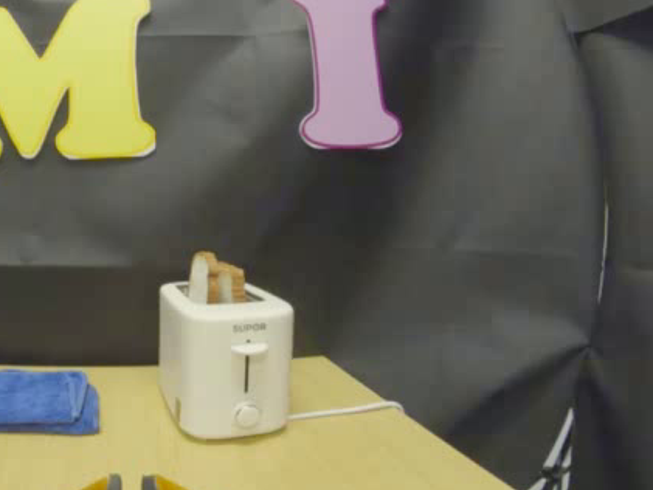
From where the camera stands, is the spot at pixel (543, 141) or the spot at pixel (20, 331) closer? the spot at pixel (20, 331)
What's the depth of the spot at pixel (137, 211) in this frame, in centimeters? about 68.2 centimeters
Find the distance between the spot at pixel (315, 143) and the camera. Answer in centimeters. about 70.7 centimeters
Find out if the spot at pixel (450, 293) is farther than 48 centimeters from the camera yes
